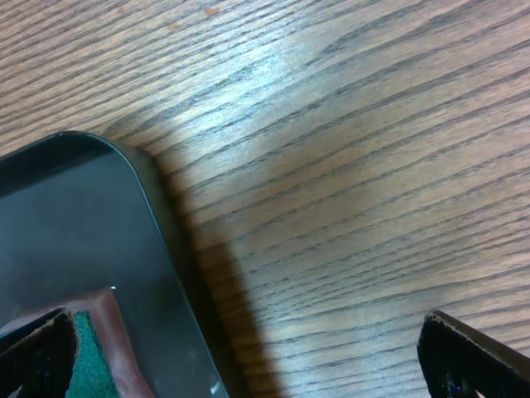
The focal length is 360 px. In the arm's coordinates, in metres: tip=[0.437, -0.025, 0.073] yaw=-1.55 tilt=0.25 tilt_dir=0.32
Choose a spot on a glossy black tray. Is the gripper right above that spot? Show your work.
Glossy black tray: pixel (19, 243)
Spot straight below the gripper: (259, 238)
Gap right in the picture ≈ -0.123 m
Gap up in the picture ≈ -0.006 m
Picture right, in the arm's axes = (cos(yaw), sin(yaw)) = (cos(-1.55), sin(-1.55)) = (0.021, -1.000)
Picture up, in the arm's axes = (-sin(yaw), cos(yaw)) = (1.000, 0.021)
Move = gap right · picture right + gap up · picture up = -0.123 · (0.021, -1.000) + (-0.006) · (1.000, 0.021) = (-0.009, 0.123) m
Goal = tip + move = (0.437, -0.025) + (-0.009, 0.123) = (0.428, 0.098) m
Length of the move = √((-0.009)² + 0.123²) = 0.123 m
Lined up (within 0.02 m)? 0.123 ≥ 0.02, so no
